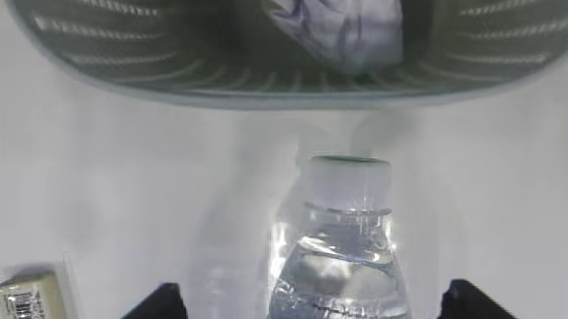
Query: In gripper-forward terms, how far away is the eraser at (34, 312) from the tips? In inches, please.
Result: 3
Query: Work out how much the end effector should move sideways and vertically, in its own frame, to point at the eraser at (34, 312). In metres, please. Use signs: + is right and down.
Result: -0.12, 0.06
